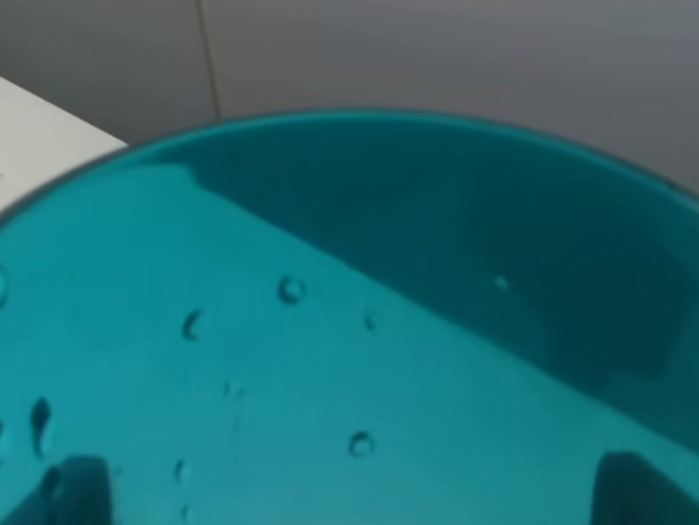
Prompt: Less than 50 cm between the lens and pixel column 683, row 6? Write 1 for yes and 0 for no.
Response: 1

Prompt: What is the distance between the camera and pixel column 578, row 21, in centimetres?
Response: 38.1 cm

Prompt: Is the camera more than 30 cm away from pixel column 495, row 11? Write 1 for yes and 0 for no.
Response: 1

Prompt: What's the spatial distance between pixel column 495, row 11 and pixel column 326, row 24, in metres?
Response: 0.091 m

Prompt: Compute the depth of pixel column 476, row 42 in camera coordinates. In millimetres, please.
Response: 413 mm

